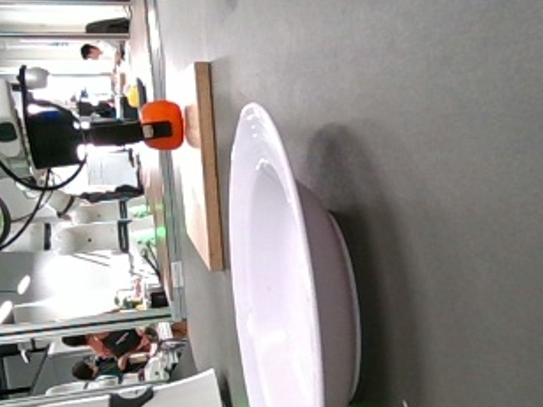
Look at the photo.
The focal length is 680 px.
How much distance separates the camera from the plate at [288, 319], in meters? 0.404
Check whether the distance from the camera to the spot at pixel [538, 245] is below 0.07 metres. No
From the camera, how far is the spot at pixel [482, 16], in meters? 0.192
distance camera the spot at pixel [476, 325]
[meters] 0.202
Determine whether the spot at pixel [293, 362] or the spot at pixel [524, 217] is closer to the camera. spot at pixel [524, 217]
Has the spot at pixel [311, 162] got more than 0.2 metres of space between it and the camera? Yes
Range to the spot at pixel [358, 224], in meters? 0.303
